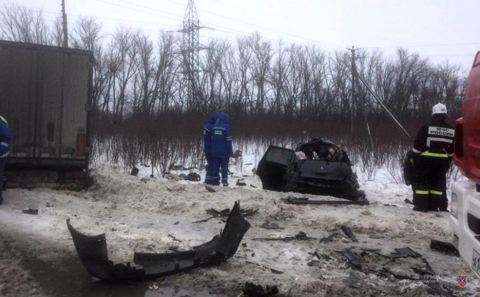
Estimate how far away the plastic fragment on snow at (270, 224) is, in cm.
687.5
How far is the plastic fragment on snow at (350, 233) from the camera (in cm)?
641.4
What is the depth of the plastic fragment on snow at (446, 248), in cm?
564.5
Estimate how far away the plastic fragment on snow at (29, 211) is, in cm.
717.6
